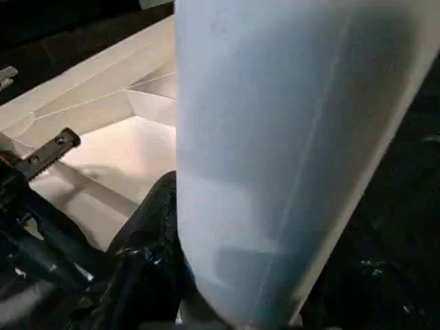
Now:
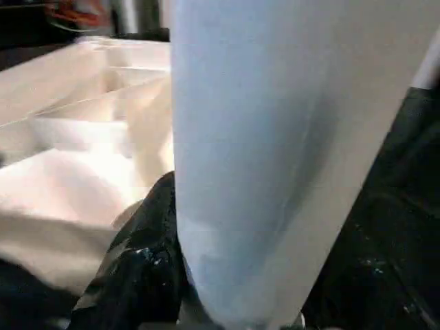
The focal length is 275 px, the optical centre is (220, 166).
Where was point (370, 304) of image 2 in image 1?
on the gripper
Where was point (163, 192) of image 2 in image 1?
on the gripper
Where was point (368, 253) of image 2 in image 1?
on the gripper
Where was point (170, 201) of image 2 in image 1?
on the gripper
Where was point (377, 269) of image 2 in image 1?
on the gripper
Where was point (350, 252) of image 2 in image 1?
on the gripper
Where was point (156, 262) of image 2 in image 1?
on the gripper
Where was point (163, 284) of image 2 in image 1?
on the gripper
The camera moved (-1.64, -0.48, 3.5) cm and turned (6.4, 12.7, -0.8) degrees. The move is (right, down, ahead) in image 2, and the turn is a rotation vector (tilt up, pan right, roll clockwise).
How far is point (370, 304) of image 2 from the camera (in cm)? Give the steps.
Match in image 1: it moves with the camera, so can't triangulate
Depth ≈ 6.3 cm
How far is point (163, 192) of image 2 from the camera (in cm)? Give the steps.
Match in image 1: it moves with the camera, so can't triangulate
Depth ≈ 8.3 cm
